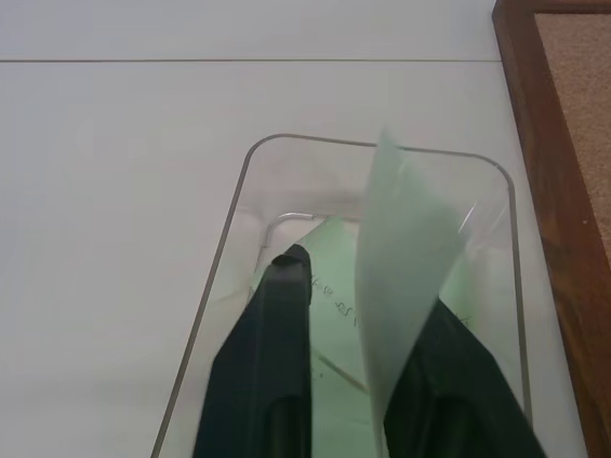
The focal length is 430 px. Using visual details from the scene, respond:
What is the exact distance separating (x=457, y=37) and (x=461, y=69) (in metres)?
0.033

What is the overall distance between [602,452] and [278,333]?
16.3cm

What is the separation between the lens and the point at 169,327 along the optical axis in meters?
0.199

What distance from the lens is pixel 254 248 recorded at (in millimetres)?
220

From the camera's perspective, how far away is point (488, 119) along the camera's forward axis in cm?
24.5

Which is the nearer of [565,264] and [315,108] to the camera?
[565,264]

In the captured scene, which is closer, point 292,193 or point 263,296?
point 263,296

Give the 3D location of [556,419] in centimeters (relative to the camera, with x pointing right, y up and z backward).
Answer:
(10.3, -7.8, -17.3)

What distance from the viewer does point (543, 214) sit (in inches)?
8.33

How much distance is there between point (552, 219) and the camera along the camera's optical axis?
0.672 feet

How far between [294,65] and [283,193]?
0.327 ft

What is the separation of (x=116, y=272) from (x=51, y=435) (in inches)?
3.01

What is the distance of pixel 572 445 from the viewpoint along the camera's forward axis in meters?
0.169

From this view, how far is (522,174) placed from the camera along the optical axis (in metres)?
0.229

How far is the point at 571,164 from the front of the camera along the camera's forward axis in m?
0.215

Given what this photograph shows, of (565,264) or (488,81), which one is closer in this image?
(565,264)

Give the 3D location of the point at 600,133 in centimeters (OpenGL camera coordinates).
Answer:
(15.6, 5.1, -22.4)

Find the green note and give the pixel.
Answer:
(404, 280)
